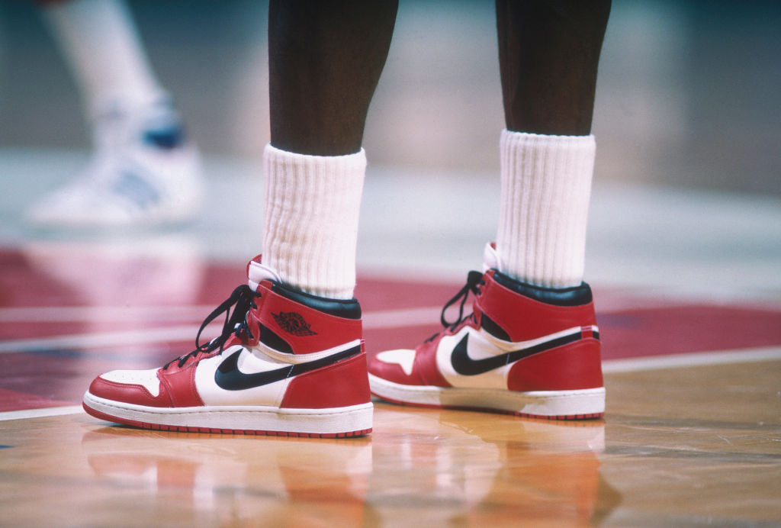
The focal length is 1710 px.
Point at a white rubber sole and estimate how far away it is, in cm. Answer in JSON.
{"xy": [237, 418], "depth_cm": 185.3}
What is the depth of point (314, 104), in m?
1.823
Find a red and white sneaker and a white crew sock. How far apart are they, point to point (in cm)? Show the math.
Red and white sneaker: at (255, 370), depth ≈ 185.2 cm
White crew sock: at (313, 220), depth ≈ 184.1 cm
Gap in the image plane ≈ 17.5 cm
Depth gap = 185.2 - 184.1 = 1.1 cm
Straight-line distance = sqrt(gap in the image plane^2 + depth gap^2) = sqrt(17.5^2 + 1.1^2) = 17.5 cm
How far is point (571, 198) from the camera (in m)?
1.989
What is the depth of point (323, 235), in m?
1.846
